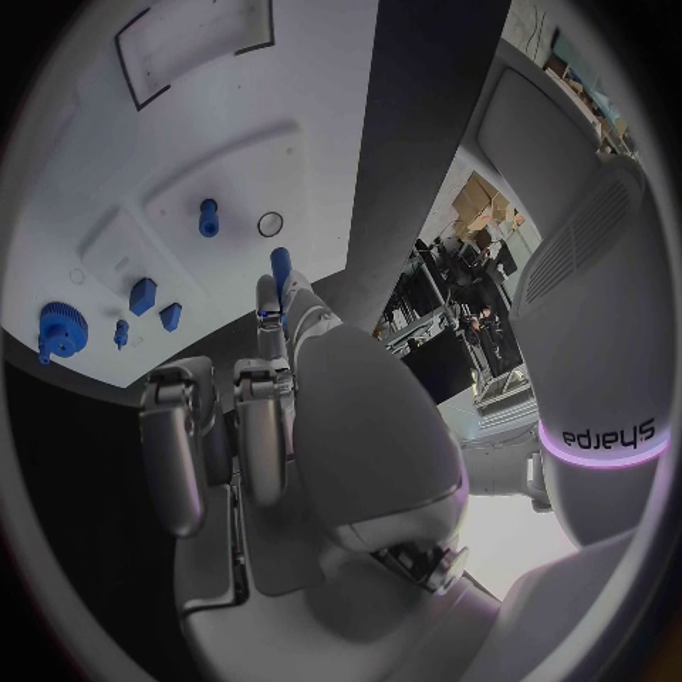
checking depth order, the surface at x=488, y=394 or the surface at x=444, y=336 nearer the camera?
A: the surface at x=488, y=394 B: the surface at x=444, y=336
B
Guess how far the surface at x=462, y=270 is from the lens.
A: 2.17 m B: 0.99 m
A
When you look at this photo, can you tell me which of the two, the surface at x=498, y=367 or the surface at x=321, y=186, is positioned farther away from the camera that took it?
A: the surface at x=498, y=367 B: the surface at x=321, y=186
A
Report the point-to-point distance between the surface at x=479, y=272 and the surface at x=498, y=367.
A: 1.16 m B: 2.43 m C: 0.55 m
A
